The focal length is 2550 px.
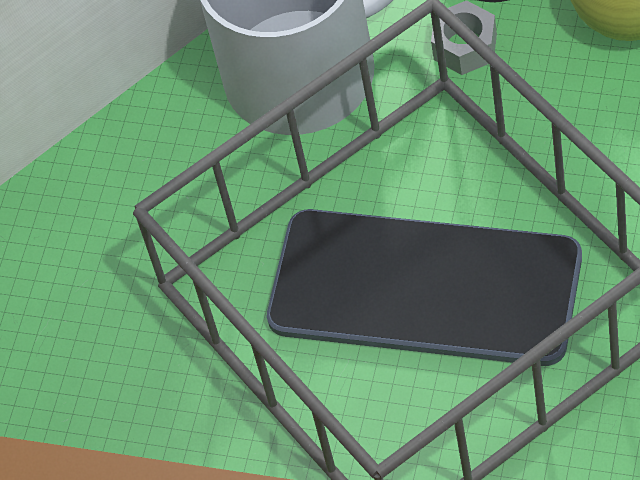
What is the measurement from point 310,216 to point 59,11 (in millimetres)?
165

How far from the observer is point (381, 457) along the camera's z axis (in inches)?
48.67

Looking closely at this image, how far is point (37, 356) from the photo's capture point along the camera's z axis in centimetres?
129.1

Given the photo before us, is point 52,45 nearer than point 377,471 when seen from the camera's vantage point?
No

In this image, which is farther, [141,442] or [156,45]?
[156,45]

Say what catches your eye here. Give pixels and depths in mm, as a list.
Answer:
- phone (423, 285): 1275 mm

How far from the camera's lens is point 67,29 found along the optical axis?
1.31m

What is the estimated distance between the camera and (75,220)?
1333 mm

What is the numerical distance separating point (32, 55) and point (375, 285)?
0.21 metres

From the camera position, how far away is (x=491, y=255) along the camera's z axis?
4.198ft

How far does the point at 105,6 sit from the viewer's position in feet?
4.31

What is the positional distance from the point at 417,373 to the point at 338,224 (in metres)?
0.09

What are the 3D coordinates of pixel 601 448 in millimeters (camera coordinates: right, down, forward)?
(135, 100, 1224)

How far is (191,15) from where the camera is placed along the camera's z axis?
1371 millimetres

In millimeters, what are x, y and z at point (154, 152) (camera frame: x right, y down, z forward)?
(-88, -46, 1350)

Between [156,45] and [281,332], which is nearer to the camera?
[281,332]

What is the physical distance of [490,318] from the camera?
1.26m

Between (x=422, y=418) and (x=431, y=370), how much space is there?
2.7 cm
